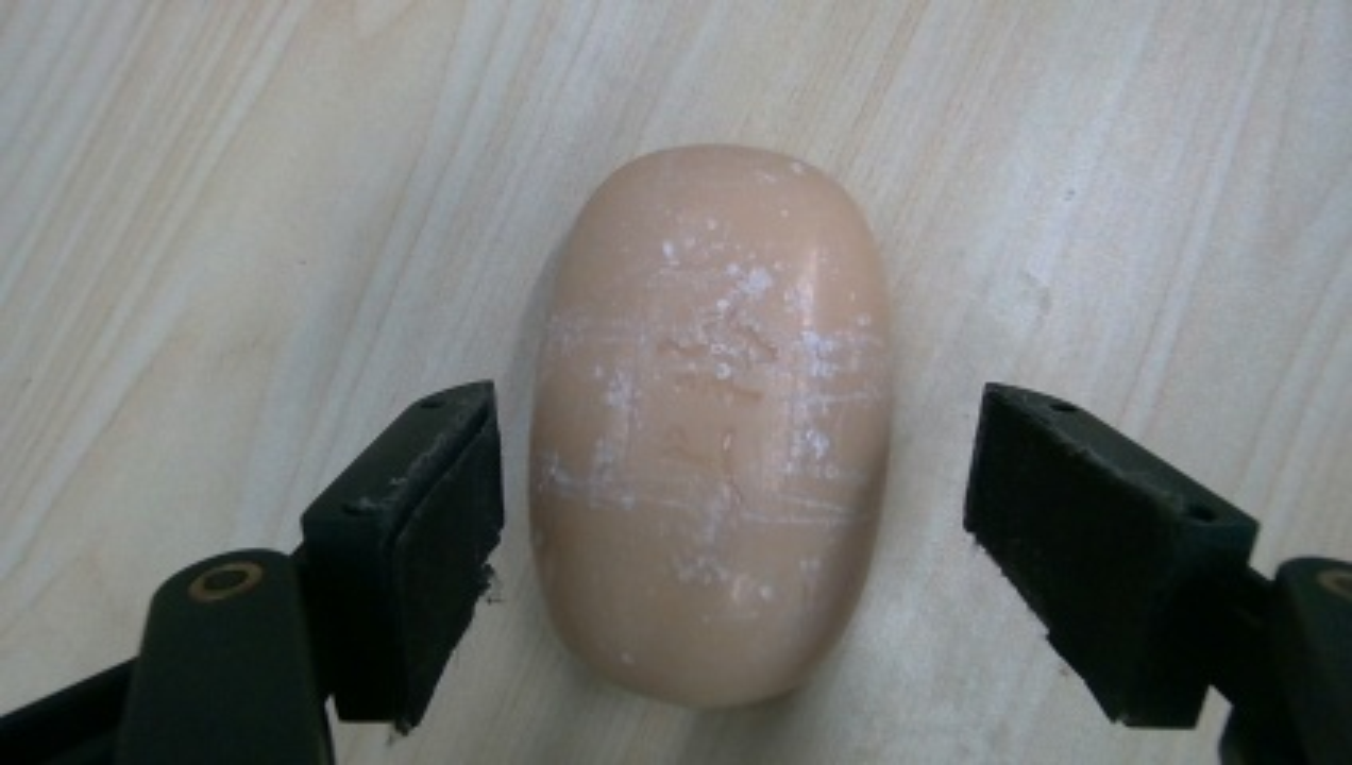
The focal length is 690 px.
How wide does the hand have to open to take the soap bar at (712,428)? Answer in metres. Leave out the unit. 0.057
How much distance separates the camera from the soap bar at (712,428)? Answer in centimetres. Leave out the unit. 10.5
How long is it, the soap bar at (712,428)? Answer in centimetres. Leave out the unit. 9.2
